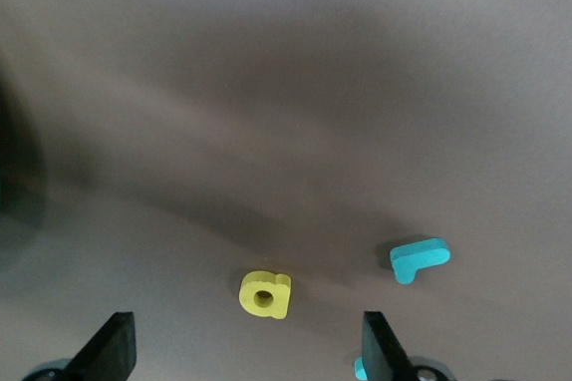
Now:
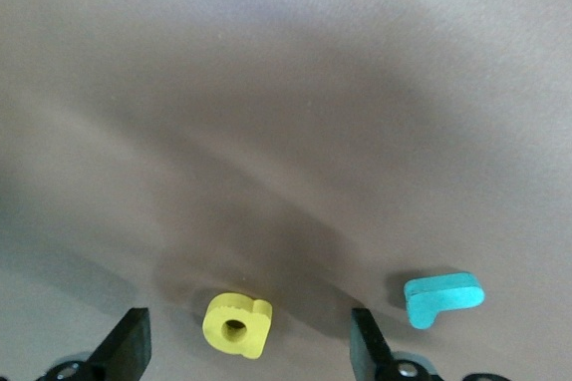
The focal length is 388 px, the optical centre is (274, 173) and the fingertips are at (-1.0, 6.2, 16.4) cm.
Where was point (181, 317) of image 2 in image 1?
[222, 292]
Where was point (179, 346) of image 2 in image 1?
[223, 314]
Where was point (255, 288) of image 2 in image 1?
[276, 265]
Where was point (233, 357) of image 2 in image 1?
[265, 319]
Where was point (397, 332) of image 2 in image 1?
[386, 288]
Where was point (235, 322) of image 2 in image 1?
[263, 293]
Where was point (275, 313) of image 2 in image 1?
[293, 282]
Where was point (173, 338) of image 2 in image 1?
[218, 309]
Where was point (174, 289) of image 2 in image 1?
[214, 272]
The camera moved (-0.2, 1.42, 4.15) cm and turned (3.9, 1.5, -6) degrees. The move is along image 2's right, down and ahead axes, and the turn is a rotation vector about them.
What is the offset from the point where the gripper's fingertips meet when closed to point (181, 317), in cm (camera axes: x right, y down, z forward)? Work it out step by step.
Match in image 1: (222, 292)
Lens distortion: small
With the camera's turn undone = (222, 292) rotated by (-3.9, -1.5, 6) degrees = (196, 315)
Shift in x = 196 − 181 = 15 px
Pixels from centre = 196 − 274 = -78 px
Depth = (focal length × move right − pixels from centre × move ahead) ÷ shift = (388 × (-0.2) − (-78) × 4.15) ÷ 15 = (-77.6 − (-323.7)) ÷ 15 = 246.1 ÷ 15 = 16.4 cm
Right of the camera = (x − centre x) × depth ÷ focal length = (181 − 274) × 16.4 ÷ 388 = -3.9 cm
Down from the camera = (y − centre y) × depth ÷ focal length = (317 − 173) × 16.4 ÷ 388 = 6.1 cm
Offset = (right, down, depth) − fingertips = (-3.9, 6.1, 16.4) − (-1.0, 6.2, 16.4) = (-2.9, -0.1, 0.0) cm
Would closing now pinch that exact spot? maybe
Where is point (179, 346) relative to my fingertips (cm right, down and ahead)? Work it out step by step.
Match in image 1: (223, 314)
Lens distortion: small
With the camera's turn undone = (223, 314) rotated by (-3.9, -1.5, 6) degrees = (195, 338)
Shift in x = 195 − 179 = 16 px
Pixels from centre = 195 − 274 = -79 px
Depth = (focal length × move right − pixels from centre × move ahead) ÷ shift = (388 × (-0.2) − (-79) × 4.15) ÷ 16 = (-77.6 − (-327.85)) ÷ 16 = 250.25 ÷ 16 = 15.6 cm
Right of the camera = (x − centre x) × depth ÷ focal length = (179 − 274) × 15.6 ÷ 388 = -3.8 cm
Down from the camera = (y − centre y) × depth ÷ focal length = (346 − 173) × 15.6 ÷ 388 = 7.0 cm
Offset = (right, down, depth) − fingertips = (-3.8, 7.0, 15.6) − (-1.0, 6.2, 16.4) = (-2.8, 0.8, -0.8) cm
Would closing now pinch that exact spot? maybe
